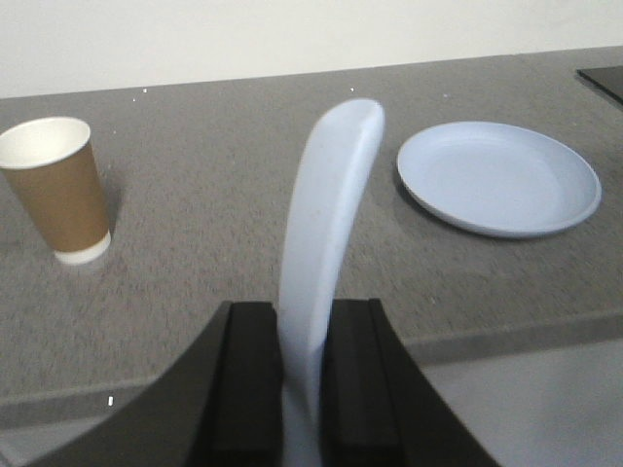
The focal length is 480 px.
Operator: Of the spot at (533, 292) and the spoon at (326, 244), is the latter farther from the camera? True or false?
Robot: False.
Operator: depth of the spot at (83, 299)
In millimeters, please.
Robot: 467 millimeters.
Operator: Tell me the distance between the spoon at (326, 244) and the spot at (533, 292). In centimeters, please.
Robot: 43.6 centimeters.
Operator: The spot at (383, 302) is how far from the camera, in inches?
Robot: 17.9 inches.
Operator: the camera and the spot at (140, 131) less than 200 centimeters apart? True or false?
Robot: True.
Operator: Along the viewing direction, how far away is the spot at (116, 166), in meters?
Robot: 0.665 meters.
